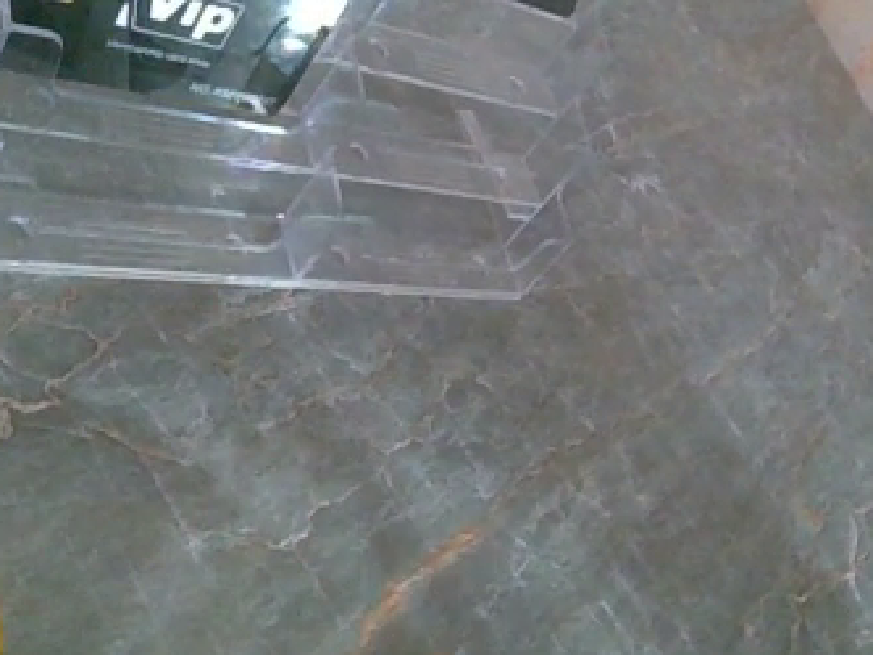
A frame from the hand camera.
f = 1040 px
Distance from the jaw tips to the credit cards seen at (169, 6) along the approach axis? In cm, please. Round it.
19 centimetres
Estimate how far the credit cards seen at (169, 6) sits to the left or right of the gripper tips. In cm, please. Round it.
9 centimetres left
